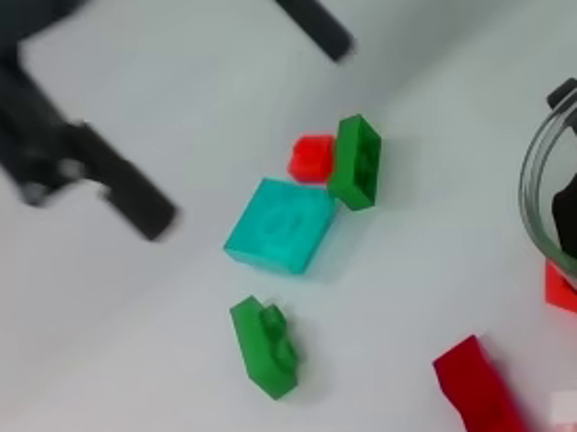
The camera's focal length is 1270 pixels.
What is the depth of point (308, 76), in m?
0.507
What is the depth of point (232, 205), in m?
0.481
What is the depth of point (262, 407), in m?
0.408
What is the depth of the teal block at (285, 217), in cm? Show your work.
Physical size ≈ 3.2 cm
Edge pixels: (261, 266), (302, 185)
Size in pixels = √((302 − 261)² + (266 − 185)²) = 91 px
Depth = focal length × physical size ÷ size in pixels = 1270 × 3.2 ÷ 91 = 44.7 cm
